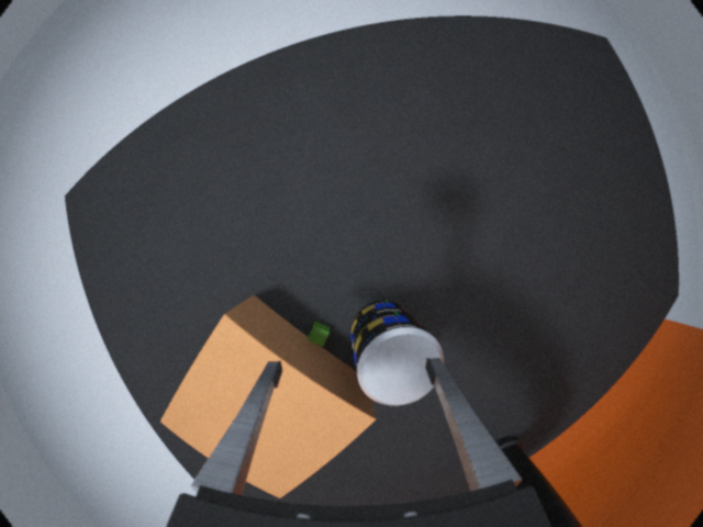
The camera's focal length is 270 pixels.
Input: Out of the cube @ [319, 334] and the can @ [392, 354], which one is the farther away? Format: JSON
Output: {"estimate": "cube"}
Input: Distance of the box @ [297, 411] from camera < 12 centimeters? Format: JSON
Output: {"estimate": false}
Input: What's the distance from my viewpoint to the spot at pixel [400, 70] in cm? A rough figure will do. Format: JSON
Output: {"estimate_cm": 29}
Input: camera to the spot at pixel [317, 242] distance pls
In cm, please. A rough figure will do. Format: JSON
Output: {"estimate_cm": 30}
Input: What distance separates the spot at pixel [517, 327] from the camera in cm? A rough figure will do. Format: JSON
Output: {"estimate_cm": 32}
Input: distance camera the spot at pixel [166, 437]
In cm, please. A rough figure will do. Format: JSON
Output: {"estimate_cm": 31}
Input: Could you estimate how far the spot at pixel [564, 303] is from the camera in cm? A rough figure will do. Format: JSON
Output: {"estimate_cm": 33}
